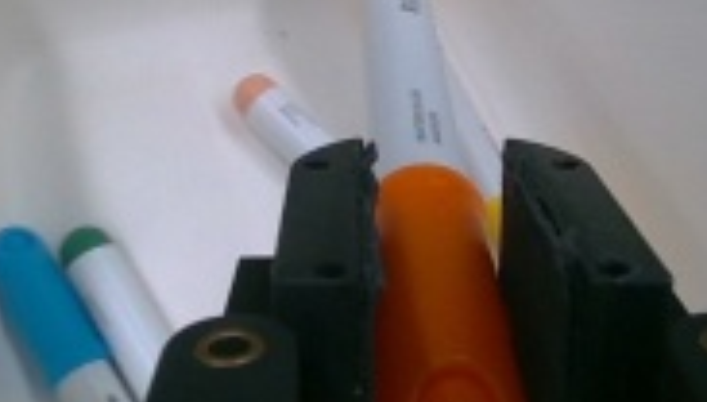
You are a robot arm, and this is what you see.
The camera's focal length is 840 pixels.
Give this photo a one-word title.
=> Markers
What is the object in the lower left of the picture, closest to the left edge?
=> A marker with a blue cap
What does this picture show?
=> A black gripper is around the orange end of a white marker, with several other coloured markers lying on a pale surface.
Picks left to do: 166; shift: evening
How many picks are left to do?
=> 166 picks
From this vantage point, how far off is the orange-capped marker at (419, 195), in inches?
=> 4.8 inches
